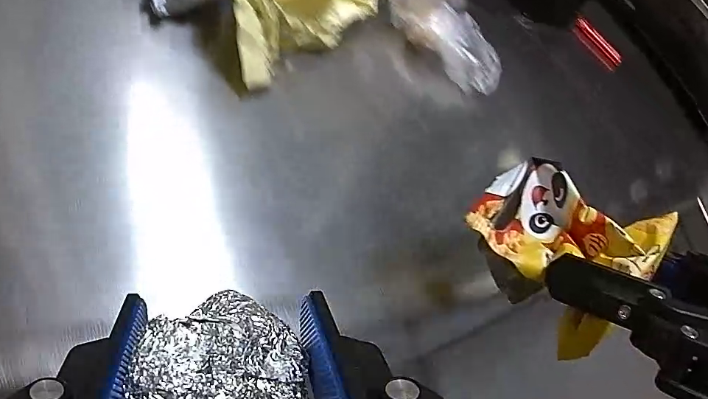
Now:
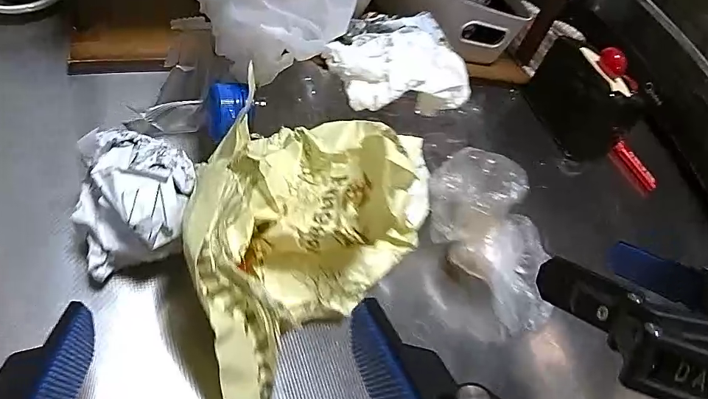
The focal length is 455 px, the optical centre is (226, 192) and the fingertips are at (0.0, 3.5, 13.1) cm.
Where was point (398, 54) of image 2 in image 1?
out of view
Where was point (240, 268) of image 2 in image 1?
out of view
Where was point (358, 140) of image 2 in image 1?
out of view
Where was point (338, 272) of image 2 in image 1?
[318, 15]
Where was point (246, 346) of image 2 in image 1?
[256, 24]
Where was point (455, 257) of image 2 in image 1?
[411, 34]
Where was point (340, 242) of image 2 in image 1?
out of view
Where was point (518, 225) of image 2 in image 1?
[458, 14]
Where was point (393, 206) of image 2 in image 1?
out of view
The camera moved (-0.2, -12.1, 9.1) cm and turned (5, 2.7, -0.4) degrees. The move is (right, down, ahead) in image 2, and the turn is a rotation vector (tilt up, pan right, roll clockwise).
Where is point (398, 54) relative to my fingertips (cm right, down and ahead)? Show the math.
Match in image 1: out of view, so can't triangulate
Depth ≈ 20.3 cm
Right of the camera ≈ 8.4 cm
Down from the camera ≈ -6.7 cm
From the fingertips = (right, down, depth) − fingertips = (8.4, -6.7, 20.3) − (0.0, 3.5, 13.1) = (8.4, -10.2, 7.2) cm
Between the fingers? no
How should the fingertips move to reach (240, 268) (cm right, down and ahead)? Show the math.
Match in image 1: out of view, so can't triangulate
Depth ≈ 18.0 cm
Right of the camera = (x − centre x) × depth / focal length = (240 − 226) × 18.0 / 455 = 0.6 cm
Down from the camera = (y − centre y) × depth / focal length = (268 − 192) × 18.0 / 455 = 3.0 cm
From the fingertips = (right, down, depth) − fingertips = (0.6, 3.0, 18.0) − (0.0, 3.5, 13.1) = (0.6, -0.5, 4.9) cm
Between the fingers? no
